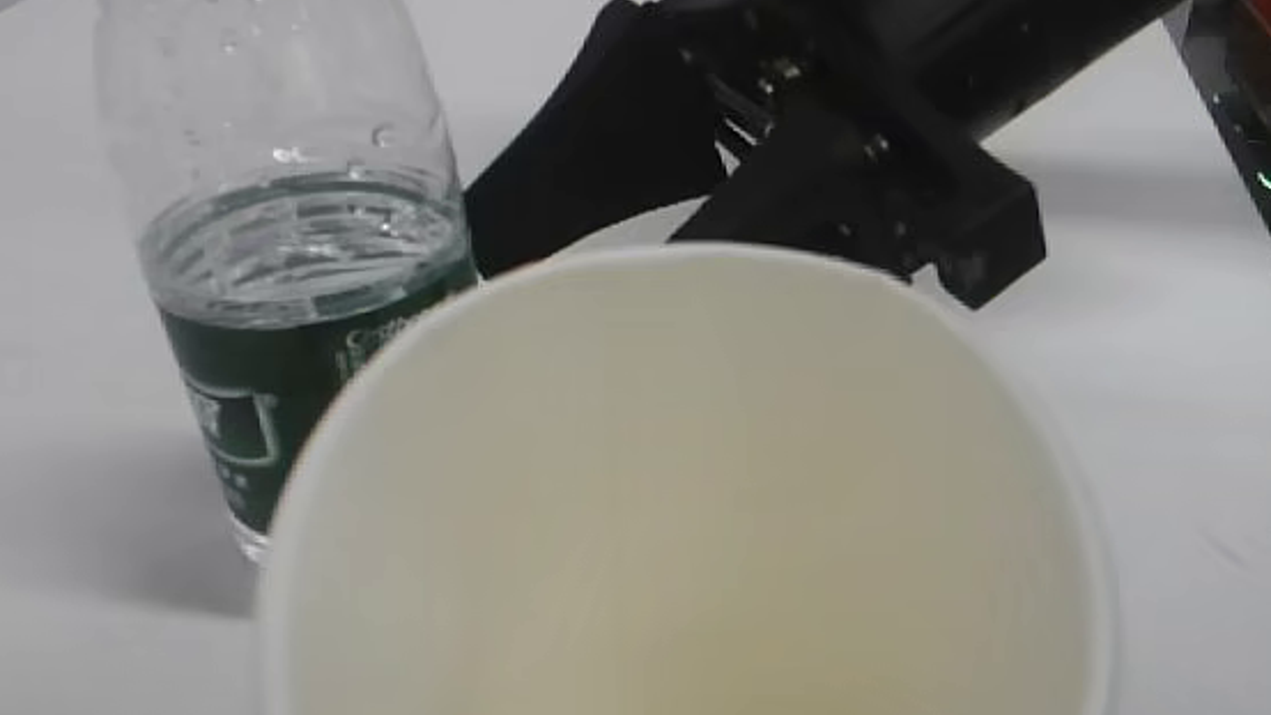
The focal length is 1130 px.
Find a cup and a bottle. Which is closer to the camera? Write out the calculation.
Cup: pixel (686, 598), depth ≈ 13.8 cm
Bottle: pixel (272, 116), depth ≈ 19.9 cm
Comparison: 13.8 < 19.9
Closer: cup
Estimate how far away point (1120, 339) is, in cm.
34.2
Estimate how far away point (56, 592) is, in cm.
26.1
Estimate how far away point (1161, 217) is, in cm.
40.5
